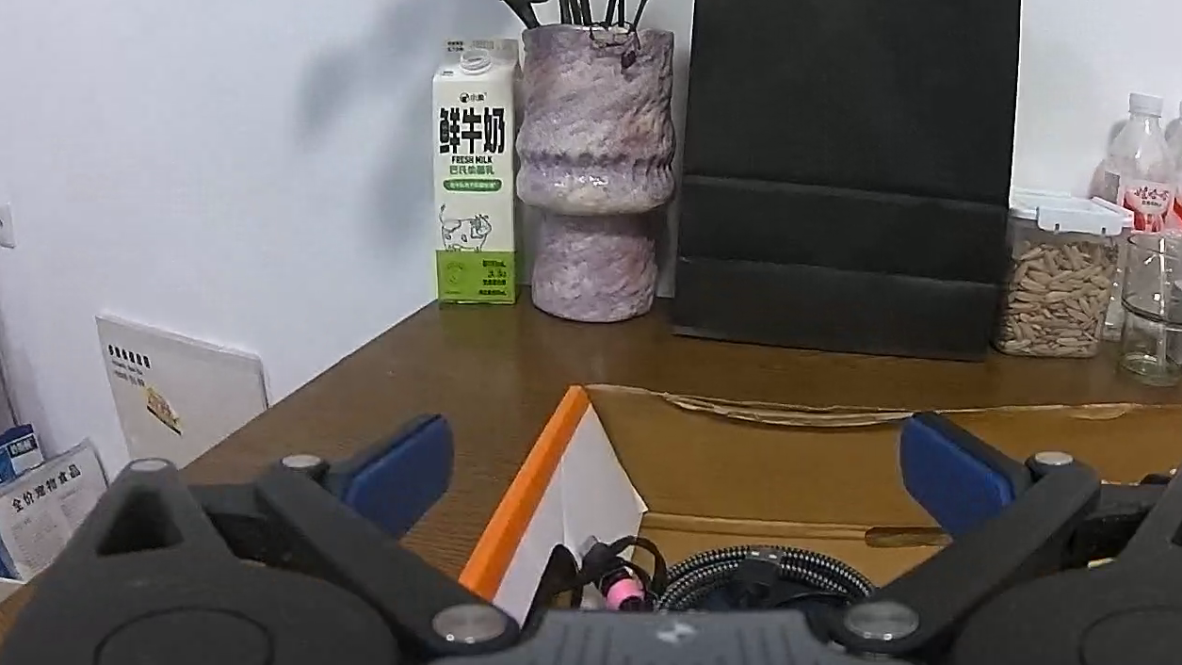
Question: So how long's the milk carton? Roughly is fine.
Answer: 0.24 m end to end.

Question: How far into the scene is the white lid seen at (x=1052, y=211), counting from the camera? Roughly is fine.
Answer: I'd estimate 0.50 m.

